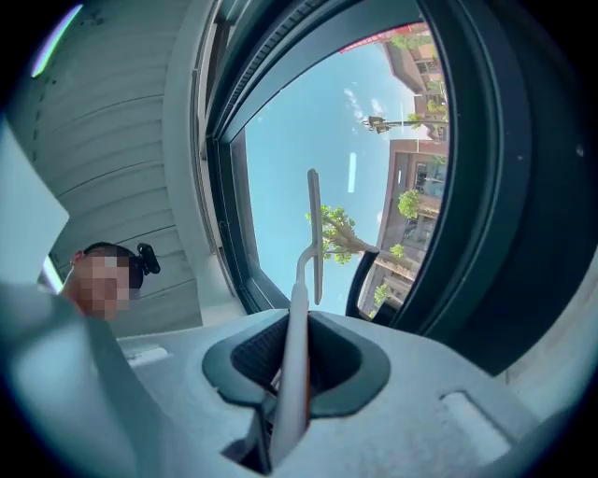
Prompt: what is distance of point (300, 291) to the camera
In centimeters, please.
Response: Approximately 11.5 centimeters

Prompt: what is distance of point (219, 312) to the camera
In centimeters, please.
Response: Approximately 65.6 centimeters

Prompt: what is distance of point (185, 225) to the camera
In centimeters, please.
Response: Approximately 113.5 centimeters

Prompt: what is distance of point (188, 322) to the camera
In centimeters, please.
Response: Approximately 150.7 centimeters

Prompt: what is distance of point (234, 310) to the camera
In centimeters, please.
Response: Approximately 67.4 centimeters

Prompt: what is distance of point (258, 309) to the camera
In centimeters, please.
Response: Approximately 61.4 centimeters

